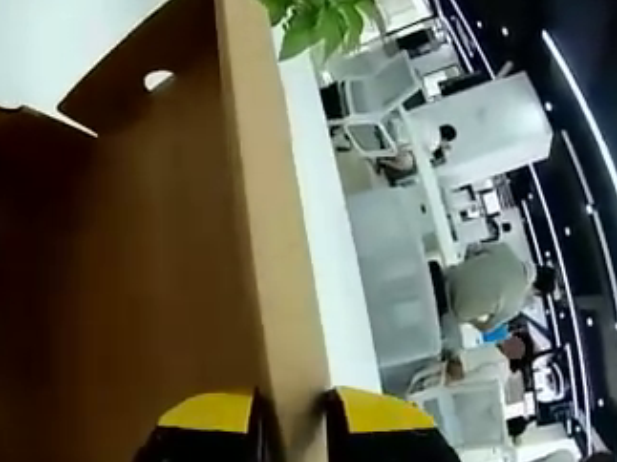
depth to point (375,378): 0.90 m
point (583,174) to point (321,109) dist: 4.26 m
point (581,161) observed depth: 3.88 m
